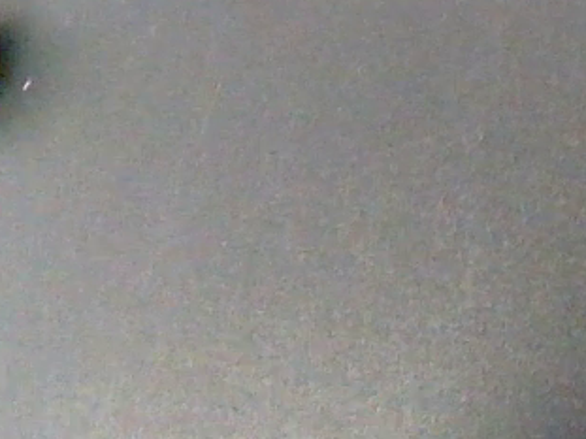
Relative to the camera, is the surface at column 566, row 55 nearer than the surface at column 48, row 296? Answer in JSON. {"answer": true}
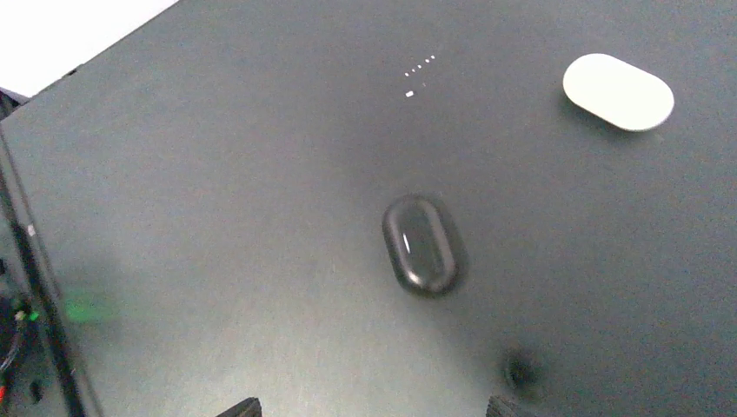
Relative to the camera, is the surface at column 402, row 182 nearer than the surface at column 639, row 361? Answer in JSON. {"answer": false}
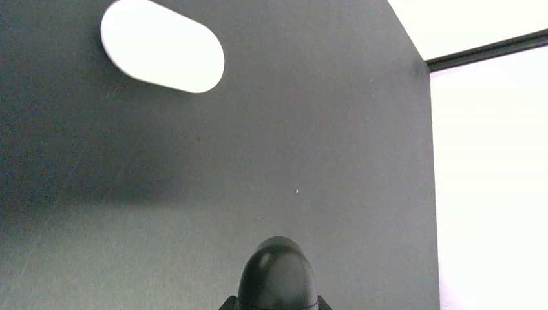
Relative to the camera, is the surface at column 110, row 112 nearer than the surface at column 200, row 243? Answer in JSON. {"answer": true}
